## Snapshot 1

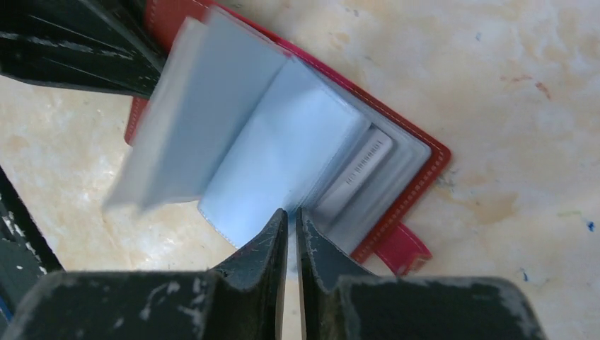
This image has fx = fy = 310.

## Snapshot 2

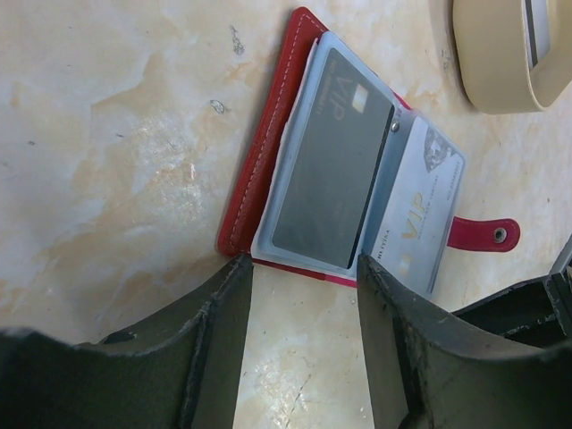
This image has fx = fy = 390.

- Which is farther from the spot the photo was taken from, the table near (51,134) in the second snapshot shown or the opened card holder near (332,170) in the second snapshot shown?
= opened card holder
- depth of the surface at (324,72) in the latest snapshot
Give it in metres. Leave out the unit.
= 0.157
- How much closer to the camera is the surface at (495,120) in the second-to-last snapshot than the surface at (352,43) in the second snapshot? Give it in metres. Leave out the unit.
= 0.047
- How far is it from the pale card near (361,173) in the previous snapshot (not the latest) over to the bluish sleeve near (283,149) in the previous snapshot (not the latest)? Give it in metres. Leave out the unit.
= 0.038
